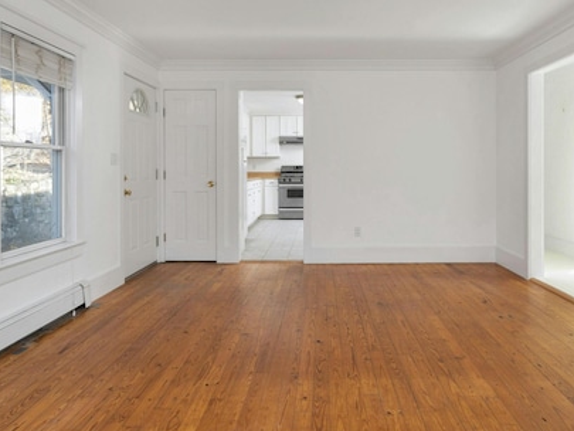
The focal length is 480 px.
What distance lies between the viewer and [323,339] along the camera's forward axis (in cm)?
308

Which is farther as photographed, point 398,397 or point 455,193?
point 455,193

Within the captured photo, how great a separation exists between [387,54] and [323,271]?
252cm

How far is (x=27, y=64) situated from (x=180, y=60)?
255 centimetres

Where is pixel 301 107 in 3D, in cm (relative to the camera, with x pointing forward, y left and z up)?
(1015, -32, 229)

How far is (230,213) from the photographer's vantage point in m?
5.80

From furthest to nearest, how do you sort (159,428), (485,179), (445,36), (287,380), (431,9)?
(485,179) → (445,36) → (431,9) → (287,380) → (159,428)

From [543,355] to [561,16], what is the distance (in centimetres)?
286

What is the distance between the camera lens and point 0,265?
3.01m

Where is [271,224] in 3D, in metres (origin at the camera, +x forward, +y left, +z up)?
(9.89, 0.30, -0.19)

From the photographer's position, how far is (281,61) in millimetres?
5609

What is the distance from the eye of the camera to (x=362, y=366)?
2.62m

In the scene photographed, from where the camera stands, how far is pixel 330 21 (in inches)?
165

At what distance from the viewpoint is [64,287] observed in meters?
3.78

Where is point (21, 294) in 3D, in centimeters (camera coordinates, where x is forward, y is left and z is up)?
(327, 172, -52)

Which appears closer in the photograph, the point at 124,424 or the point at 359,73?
the point at 124,424

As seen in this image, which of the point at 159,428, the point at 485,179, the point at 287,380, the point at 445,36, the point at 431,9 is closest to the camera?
the point at 159,428

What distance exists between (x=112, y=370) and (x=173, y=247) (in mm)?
3297

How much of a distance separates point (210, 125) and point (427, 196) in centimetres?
274

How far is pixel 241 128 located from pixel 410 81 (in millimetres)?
2127

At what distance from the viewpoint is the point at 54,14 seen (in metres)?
3.66

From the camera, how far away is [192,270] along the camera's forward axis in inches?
216

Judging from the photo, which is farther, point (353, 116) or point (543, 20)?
point (353, 116)
